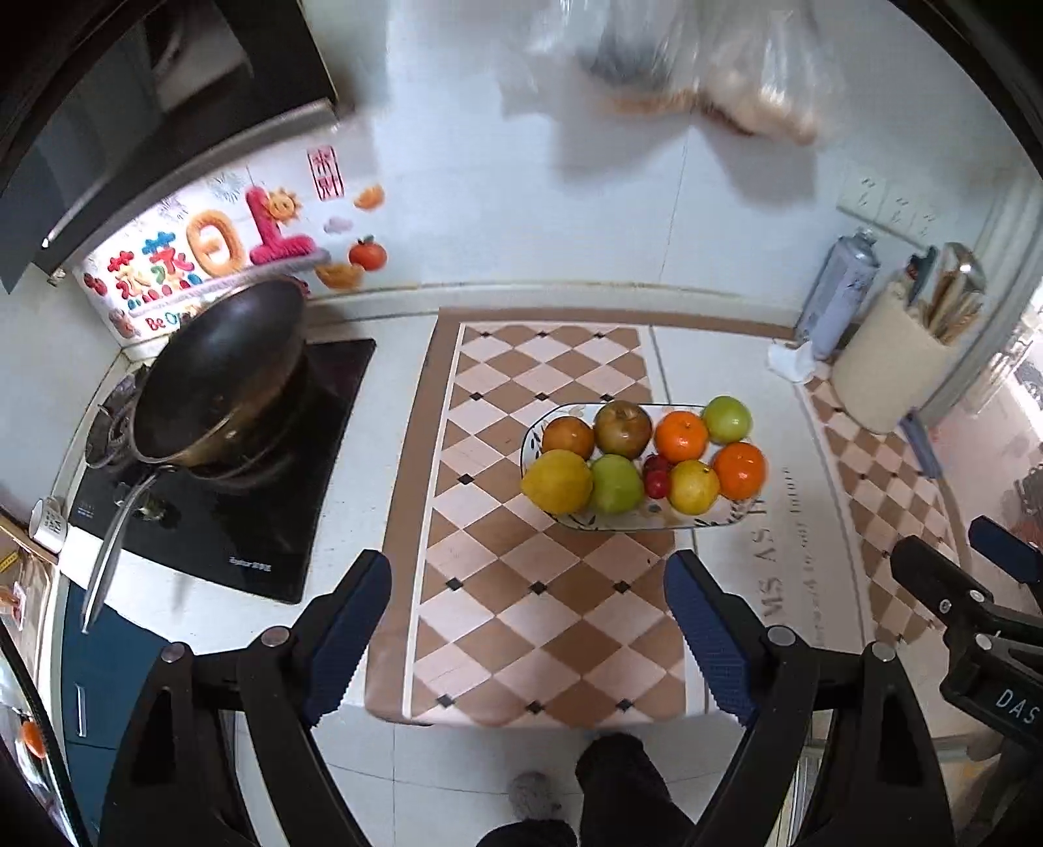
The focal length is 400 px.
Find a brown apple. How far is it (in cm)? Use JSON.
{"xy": [621, 429], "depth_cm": 40.2}
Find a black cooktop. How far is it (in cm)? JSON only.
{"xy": [215, 520], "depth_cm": 41.0}
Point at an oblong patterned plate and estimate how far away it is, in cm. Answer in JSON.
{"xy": [711, 518], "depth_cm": 38.9}
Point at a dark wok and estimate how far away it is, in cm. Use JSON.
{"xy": [223, 378], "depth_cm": 46.6}
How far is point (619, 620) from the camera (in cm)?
35.6
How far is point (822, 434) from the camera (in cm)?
46.7
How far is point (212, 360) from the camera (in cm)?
45.9
